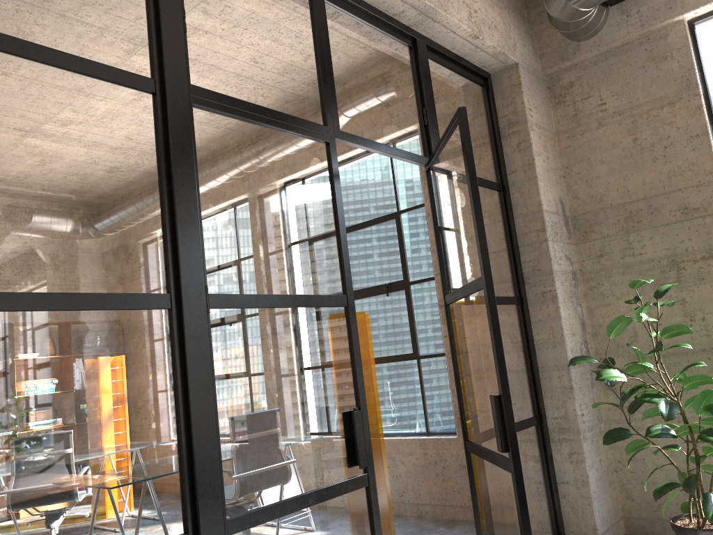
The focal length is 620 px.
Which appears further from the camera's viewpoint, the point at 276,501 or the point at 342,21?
the point at 342,21

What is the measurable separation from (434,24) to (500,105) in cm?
90

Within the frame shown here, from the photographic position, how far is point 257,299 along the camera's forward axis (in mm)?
2313

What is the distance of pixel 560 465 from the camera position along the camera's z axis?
3825 millimetres

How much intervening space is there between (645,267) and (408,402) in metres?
2.20

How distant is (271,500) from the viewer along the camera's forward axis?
7.21ft

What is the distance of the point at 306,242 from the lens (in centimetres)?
259

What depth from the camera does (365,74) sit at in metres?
3.16

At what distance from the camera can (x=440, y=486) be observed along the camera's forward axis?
4.89 m

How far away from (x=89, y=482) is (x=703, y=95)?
12.9ft

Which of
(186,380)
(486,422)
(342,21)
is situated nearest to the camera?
(186,380)

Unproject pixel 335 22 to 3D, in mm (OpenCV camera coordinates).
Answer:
(-101, -1207, 3045)

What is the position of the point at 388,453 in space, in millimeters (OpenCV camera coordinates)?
(268, 1572, 5231)

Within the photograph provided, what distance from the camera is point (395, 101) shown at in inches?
131

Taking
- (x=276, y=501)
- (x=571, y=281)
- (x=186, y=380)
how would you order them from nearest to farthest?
(x=186, y=380), (x=276, y=501), (x=571, y=281)

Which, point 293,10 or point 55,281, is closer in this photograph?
point 55,281

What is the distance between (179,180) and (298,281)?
645mm

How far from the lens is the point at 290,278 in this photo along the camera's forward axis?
8.12 ft

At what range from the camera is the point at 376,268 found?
18.0 feet

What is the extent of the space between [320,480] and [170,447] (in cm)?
69

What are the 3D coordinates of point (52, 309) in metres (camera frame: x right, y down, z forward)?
(-0.86, 0.12, 1.74)

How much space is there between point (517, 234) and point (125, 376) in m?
2.87

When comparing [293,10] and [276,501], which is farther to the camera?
[293,10]
